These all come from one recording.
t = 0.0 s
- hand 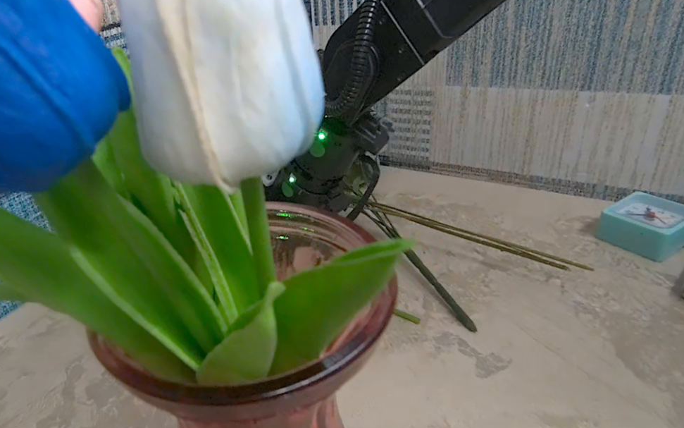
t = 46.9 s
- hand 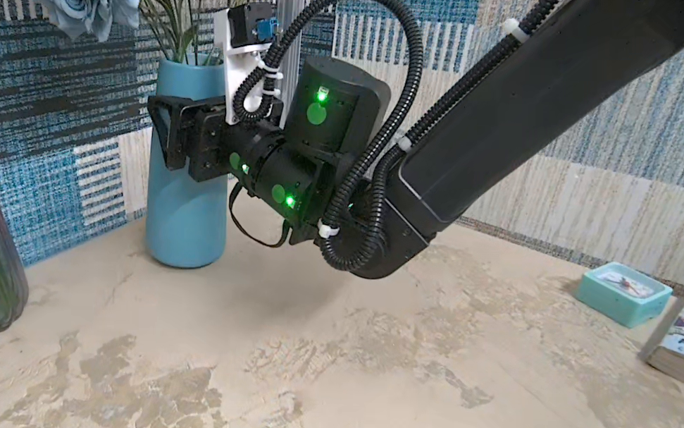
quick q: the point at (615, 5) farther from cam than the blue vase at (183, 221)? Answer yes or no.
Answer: No.
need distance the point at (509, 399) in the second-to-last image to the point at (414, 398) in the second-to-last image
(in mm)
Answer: Approximately 68 millimetres.
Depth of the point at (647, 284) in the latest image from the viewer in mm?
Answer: Approximately 606 millimetres.
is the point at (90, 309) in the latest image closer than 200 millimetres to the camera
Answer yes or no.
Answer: No.
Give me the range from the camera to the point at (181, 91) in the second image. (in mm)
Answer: Approximately 464 millimetres.
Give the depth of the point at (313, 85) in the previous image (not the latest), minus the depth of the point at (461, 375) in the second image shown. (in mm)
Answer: -378 millimetres.
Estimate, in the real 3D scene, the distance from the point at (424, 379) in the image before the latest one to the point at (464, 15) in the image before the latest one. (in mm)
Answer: Approximately 253 millimetres.
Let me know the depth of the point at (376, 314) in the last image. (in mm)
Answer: Approximately 518 millimetres.
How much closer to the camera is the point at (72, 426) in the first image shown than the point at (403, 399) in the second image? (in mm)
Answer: 71 millimetres.
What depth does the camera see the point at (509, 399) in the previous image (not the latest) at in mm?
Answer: Approximately 390 millimetres.
